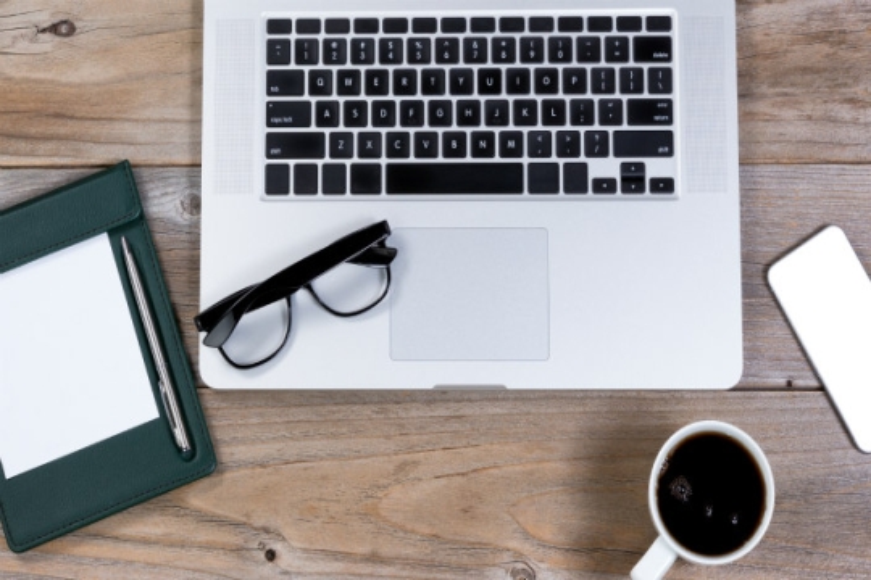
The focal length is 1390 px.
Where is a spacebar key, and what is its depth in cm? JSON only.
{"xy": [454, 178], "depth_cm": 91.6}
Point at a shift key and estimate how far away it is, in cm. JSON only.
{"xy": [295, 145], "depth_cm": 91.7}
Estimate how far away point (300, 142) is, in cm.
91.7
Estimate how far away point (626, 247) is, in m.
0.915
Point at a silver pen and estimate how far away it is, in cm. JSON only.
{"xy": [157, 353], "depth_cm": 93.6}
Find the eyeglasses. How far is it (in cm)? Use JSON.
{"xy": [271, 297], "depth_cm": 90.1}
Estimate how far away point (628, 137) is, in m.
0.912
